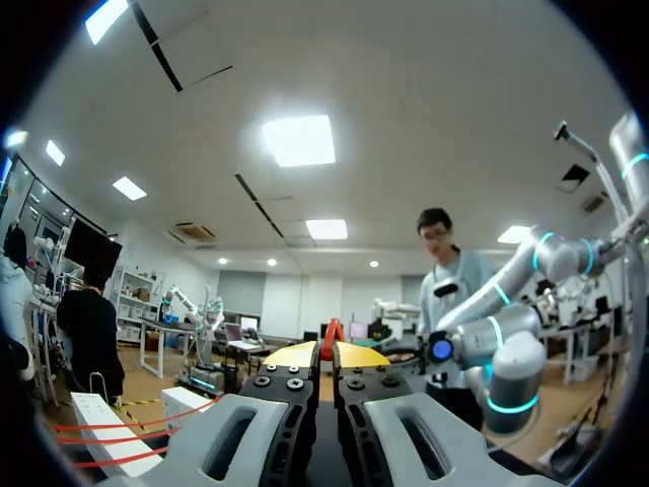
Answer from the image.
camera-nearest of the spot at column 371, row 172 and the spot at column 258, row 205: the spot at column 371, row 172
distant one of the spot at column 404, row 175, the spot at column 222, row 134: the spot at column 404, row 175
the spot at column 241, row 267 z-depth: 16.7 feet
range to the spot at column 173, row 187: 7.8 feet
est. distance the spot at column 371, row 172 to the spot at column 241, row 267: 13.6 feet
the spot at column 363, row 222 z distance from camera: 10.6 feet
